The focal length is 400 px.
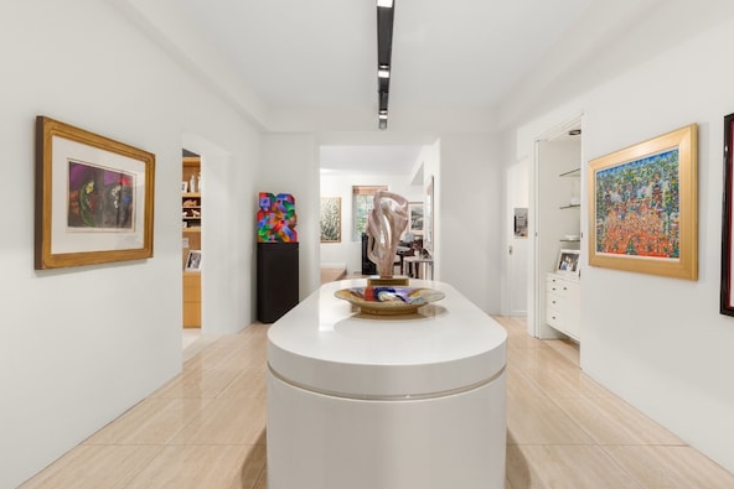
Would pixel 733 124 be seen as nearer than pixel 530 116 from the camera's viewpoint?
Yes

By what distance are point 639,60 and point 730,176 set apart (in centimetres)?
112

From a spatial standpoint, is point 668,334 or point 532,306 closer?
point 668,334

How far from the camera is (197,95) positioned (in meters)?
3.63

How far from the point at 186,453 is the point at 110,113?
2.01 m

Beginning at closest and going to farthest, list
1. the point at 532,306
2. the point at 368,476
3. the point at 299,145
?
the point at 368,476
the point at 532,306
the point at 299,145

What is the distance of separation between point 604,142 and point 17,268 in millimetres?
3676

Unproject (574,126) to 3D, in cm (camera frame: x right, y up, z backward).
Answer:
(192, 109, -366)

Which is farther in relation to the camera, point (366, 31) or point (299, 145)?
point (299, 145)

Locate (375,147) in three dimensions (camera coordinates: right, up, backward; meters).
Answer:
(0.16, 1.89, -7.82)

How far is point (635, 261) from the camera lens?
2615mm

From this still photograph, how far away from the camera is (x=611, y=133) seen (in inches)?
114

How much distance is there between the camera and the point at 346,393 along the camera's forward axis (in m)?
1.07

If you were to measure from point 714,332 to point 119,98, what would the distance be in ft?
11.9

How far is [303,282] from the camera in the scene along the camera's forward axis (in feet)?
18.8

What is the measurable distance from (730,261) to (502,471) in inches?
61.7

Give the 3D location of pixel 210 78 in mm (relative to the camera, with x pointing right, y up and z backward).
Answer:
(-1395, 1481, -3571)

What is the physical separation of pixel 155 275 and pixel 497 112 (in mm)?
4600

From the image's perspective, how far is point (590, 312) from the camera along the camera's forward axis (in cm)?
320

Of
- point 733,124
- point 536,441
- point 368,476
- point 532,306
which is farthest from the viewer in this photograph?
point 532,306

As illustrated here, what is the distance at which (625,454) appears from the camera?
2.08m

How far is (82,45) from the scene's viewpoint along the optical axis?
220 cm

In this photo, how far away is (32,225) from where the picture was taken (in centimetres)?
192
